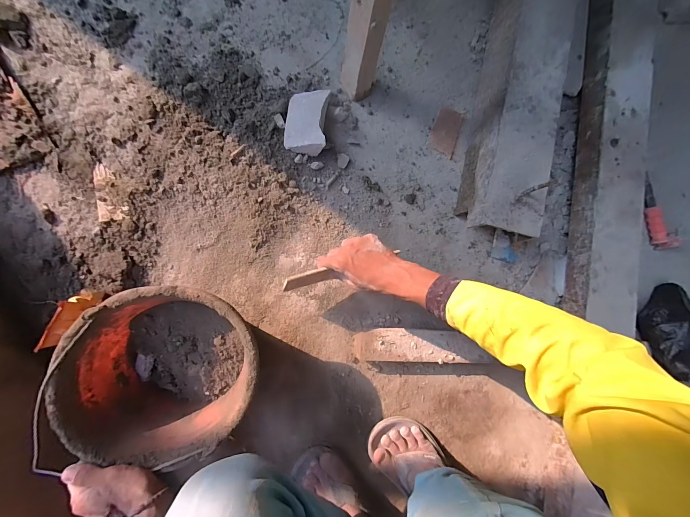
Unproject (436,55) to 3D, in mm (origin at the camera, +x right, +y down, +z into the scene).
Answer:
(207, -460, 663)

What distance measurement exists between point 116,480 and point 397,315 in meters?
0.480

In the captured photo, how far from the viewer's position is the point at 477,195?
57.1 cm

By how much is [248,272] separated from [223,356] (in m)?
0.163

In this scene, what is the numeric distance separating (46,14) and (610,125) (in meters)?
1.131

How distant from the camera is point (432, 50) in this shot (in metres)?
0.664

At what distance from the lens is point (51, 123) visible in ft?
1.739

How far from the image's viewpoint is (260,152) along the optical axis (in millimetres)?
570

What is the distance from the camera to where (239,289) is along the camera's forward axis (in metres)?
0.560

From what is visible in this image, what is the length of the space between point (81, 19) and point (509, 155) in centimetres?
84.8

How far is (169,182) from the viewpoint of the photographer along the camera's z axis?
0.551 metres

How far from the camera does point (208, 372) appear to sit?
470 millimetres

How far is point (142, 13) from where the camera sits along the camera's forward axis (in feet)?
1.875

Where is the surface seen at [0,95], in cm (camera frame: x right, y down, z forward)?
(-60.5, -28.7, 51.5)

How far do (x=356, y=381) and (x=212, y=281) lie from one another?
34.2 cm

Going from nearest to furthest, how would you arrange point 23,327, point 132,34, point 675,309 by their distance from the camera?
point 23,327 → point 132,34 → point 675,309

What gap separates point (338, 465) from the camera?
550 millimetres

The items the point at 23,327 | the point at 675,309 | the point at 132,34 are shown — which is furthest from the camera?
the point at 675,309

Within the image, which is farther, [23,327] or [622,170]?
[622,170]

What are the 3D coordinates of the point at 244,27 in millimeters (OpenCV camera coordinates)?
(-207, -473, 601)

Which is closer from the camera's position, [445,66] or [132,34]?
[132,34]

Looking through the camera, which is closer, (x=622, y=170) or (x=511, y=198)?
(x=511, y=198)

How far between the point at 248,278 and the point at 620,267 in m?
0.741
